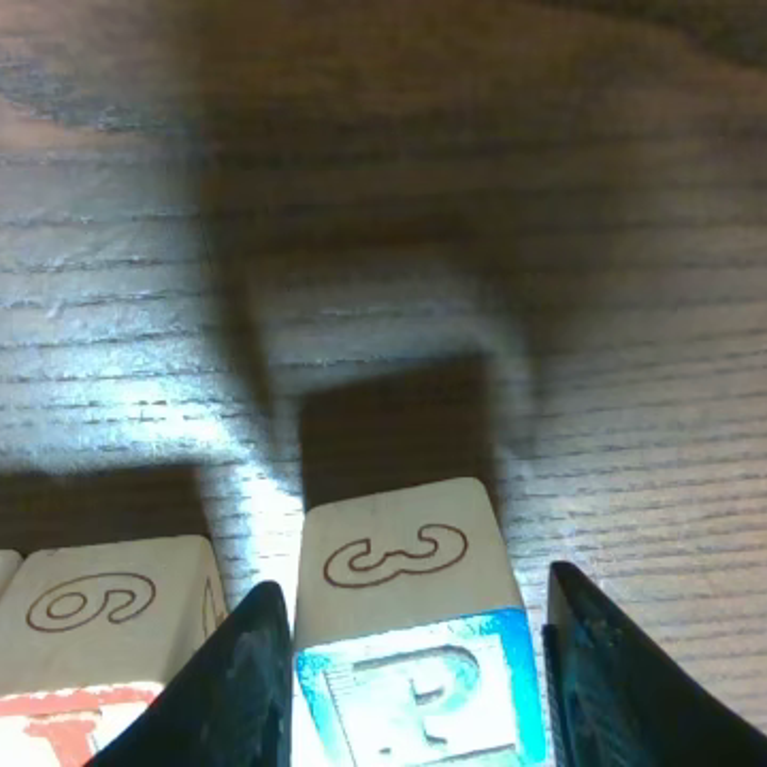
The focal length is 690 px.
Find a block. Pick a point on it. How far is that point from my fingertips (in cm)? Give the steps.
Where the fingertips would meet: pixel (396, 634), depth ~ 9.5 cm
Block: pixel (416, 670), depth ~ 8.8 cm
Ahead = object depth - fingertip depth = 8.8 - 9.5 = -0.7 cm
Right of the fingertips ~ 0.3 cm
Down from the fingertips ~ 0.2 cm
Straight-line distance = sqrt(ahead**2 + right**2 + down**2) = sqrt((-0.7)**2 + 0.3**2 + 0.2**2) = 0.8 cm
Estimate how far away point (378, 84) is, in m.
0.09
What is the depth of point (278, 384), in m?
0.10
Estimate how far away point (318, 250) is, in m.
0.10
